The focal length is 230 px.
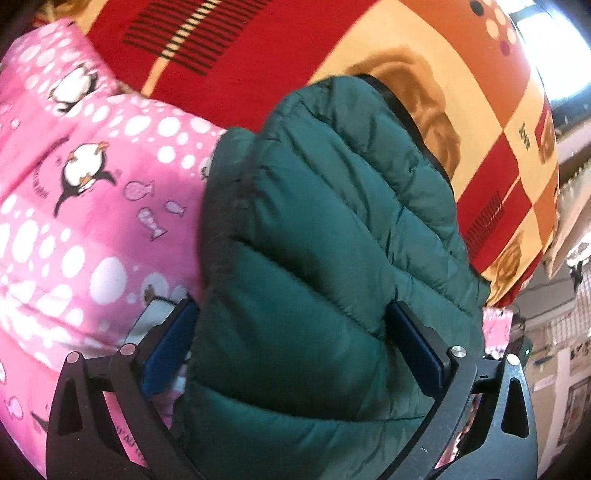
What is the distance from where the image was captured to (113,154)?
10.6cm

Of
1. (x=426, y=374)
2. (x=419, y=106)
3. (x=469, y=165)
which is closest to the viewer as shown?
(x=426, y=374)

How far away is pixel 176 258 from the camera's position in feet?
0.37

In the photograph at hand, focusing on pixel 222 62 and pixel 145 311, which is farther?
pixel 222 62

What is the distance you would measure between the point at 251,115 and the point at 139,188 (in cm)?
12.1

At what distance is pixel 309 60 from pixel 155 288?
22.1 centimetres

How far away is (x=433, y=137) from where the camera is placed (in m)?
0.21

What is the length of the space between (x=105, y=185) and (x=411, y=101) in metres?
0.29

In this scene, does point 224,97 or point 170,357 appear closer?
point 170,357

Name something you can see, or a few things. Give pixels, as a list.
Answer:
- dark green quilted puffer jacket (332,221)
- pink penguin-print blanket (84,192)

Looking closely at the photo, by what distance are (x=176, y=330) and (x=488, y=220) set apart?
1.555 ft

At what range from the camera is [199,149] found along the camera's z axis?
5.95 inches

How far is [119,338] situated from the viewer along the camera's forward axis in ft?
0.25

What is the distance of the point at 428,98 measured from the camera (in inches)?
7.40

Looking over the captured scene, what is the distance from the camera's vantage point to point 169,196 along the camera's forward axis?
0.13 m

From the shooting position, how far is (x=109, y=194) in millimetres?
98

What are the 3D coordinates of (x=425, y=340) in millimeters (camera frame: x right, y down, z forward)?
(55, 41, 76)

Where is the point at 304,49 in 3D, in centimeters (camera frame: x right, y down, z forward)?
(1.1, -18.1, 15.7)
